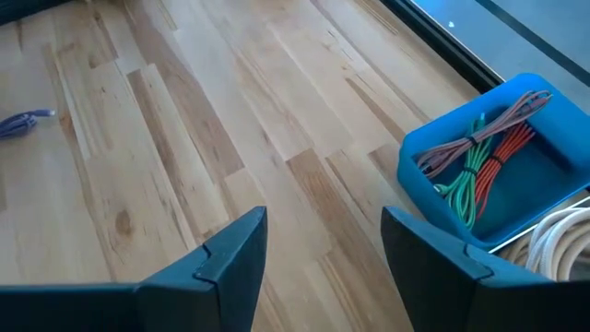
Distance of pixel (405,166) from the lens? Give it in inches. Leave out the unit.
12.2

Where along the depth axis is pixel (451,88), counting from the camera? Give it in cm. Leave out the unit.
40.8

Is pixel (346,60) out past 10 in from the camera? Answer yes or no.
Yes

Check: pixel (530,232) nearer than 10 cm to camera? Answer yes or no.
No

